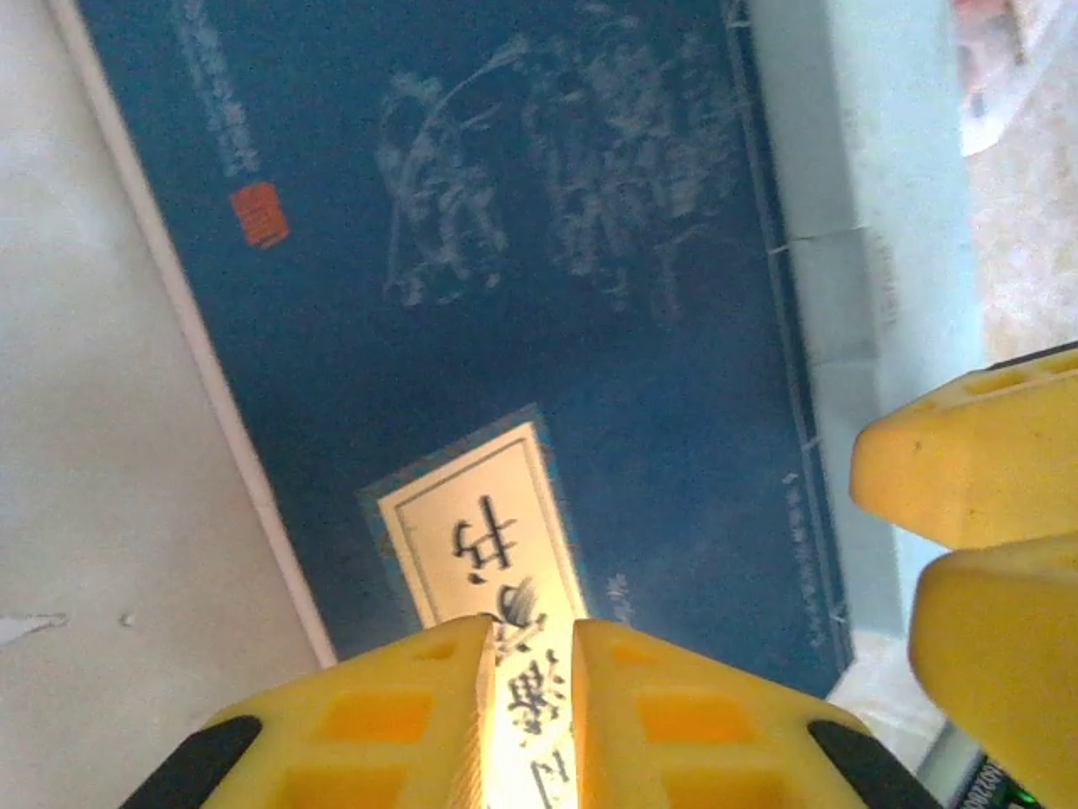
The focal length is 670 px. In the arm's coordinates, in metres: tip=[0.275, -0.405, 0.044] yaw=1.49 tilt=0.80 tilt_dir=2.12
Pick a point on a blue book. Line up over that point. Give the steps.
Blue book: at (507, 304)
Where the gripper would land: (476, 625)
Gap right in the image ≈ 0.005 m
Gap up in the image ≈ 0.051 m
Image right, in the arm's axes = (cos(yaw), sin(yaw)) = (cos(1.49), sin(1.49)) = (0.081, 0.997)
Image up, in the arm's axes = (-sin(yaw), cos(yaw)) = (-0.997, 0.081)
Move = gap right × image right + gap up × image up = 0.005 × (0.081, 0.997) + 0.051 × (-0.997, 0.081) = (-0.050, 0.009) m
Target = tip + move = (0.275, -0.405) + (-0.050, 0.009) = (0.225, -0.396) m
Length of the move = √((-0.050)² + 0.009²) = 0.051 m
Lined up before moving (within 0.02 m)? 0.051 ≥ 0.02, so no
